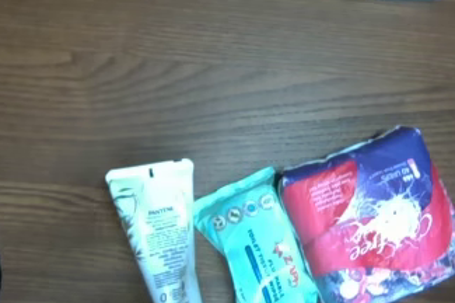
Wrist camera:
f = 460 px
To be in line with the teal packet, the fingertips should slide 1.0 cm right.
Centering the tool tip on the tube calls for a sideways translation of 6.7 cm left.
